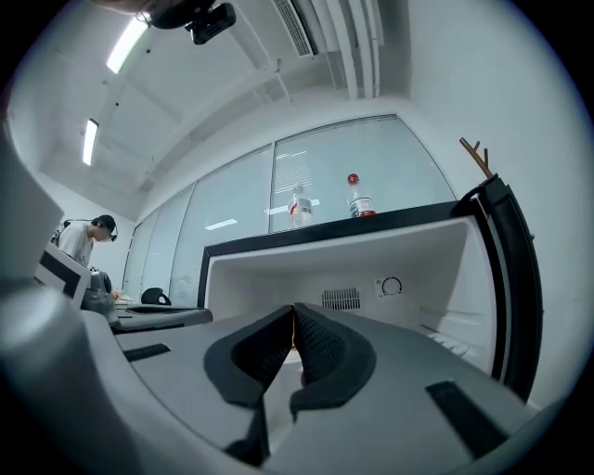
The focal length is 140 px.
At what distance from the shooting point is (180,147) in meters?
1.868

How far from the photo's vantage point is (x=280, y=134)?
1.115 m

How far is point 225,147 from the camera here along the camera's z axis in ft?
4.794

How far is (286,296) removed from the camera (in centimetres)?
34.7

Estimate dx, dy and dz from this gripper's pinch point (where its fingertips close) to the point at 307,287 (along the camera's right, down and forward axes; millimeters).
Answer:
(36, 78, 230)

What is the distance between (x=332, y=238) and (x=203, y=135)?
293.3 cm

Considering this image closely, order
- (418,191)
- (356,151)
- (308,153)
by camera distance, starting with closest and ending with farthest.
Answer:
(418,191), (356,151), (308,153)

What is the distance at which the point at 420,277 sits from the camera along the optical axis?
9.26 inches

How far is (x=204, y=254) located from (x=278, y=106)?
2.017m

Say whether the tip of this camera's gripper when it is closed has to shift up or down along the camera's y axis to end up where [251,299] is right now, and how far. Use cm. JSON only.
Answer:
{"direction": "down", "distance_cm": 7.7}

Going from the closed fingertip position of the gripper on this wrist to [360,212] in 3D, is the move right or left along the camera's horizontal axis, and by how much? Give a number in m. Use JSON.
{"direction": "right", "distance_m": 0.155}

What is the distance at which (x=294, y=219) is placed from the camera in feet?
1.135

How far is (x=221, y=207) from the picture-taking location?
3.493 feet

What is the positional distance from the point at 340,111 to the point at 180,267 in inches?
78.25

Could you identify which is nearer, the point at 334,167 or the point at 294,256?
the point at 294,256

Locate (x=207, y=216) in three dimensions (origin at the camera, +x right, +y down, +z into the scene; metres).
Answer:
(-0.775, -0.158, 1.103)

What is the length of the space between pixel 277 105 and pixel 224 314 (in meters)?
2.157

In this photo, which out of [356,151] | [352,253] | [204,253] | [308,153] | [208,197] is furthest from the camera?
[208,197]

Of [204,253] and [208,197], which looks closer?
[204,253]

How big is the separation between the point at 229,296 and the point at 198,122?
2.612m

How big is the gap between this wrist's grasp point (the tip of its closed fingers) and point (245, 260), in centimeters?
10.8

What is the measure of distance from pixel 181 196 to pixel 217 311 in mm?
1993

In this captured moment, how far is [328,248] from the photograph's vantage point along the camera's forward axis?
15.1 cm

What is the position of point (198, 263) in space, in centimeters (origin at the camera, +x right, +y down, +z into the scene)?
(-77.1, 22.4, 96.3)

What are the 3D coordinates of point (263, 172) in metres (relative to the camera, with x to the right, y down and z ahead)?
(-0.255, -0.485, 1.018)

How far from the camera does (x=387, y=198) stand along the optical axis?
623 millimetres
